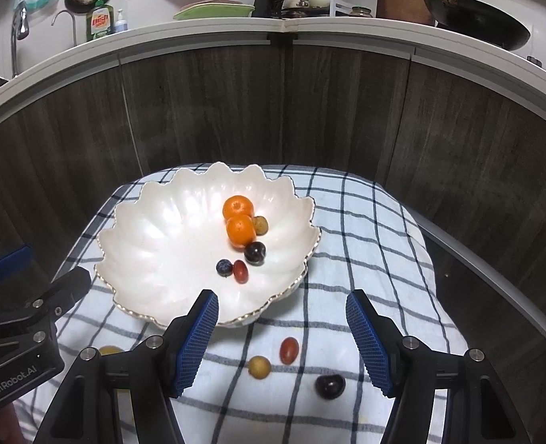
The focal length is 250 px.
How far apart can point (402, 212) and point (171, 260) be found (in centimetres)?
39.2

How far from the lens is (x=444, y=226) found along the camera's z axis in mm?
426

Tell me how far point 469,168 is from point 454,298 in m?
0.303

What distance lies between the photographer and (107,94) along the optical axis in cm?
39.3

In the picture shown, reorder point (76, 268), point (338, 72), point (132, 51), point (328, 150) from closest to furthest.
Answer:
point (76, 268)
point (132, 51)
point (338, 72)
point (328, 150)

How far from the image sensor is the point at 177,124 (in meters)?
0.545

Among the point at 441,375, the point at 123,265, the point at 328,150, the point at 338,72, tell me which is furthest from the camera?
the point at 328,150

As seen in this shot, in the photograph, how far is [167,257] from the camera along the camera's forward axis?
1.048ft

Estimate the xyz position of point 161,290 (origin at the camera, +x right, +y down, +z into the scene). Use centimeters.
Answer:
(-14.0, 8.4, 27.6)

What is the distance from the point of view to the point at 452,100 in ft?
1.010

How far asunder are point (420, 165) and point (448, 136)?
9.1 centimetres

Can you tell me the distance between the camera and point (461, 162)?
34.3 cm

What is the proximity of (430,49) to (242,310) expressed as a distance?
0.512 metres

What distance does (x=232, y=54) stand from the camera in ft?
1.693

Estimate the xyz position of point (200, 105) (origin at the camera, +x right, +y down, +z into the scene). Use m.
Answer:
(-0.185, -0.293, 0.552)

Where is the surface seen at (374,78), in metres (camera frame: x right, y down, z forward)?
(0.209, -0.303, 0.420)

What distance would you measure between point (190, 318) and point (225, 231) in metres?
0.275

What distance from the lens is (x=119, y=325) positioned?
240 millimetres

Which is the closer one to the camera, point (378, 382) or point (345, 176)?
point (378, 382)

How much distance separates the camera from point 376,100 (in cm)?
44.4

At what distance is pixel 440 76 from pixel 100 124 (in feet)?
2.265

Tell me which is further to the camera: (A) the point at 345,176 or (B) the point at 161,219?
(A) the point at 345,176

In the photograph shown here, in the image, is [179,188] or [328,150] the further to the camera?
[328,150]
